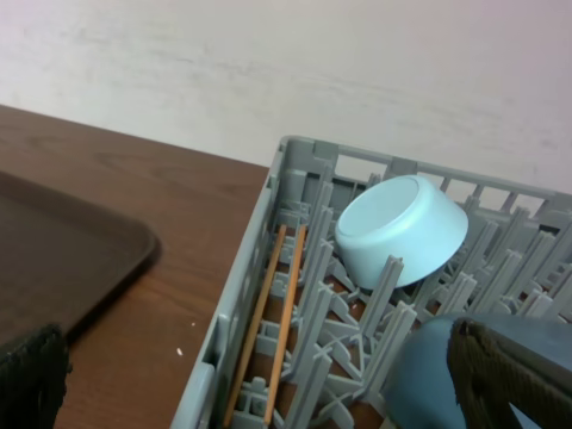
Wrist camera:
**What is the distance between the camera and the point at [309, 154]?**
475 millimetres

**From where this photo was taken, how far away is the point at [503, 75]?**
521 millimetres

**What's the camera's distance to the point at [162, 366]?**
275 millimetres

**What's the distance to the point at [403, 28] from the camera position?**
510 millimetres

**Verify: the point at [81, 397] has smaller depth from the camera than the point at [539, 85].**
Yes

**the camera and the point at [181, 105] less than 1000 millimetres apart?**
Yes

